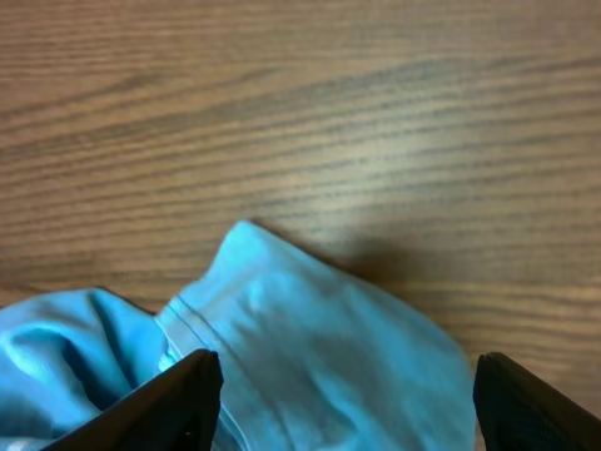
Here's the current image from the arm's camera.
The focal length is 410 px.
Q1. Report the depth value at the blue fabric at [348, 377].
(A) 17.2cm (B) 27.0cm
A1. A

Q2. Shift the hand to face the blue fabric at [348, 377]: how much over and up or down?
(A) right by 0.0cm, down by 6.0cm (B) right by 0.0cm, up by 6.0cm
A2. A

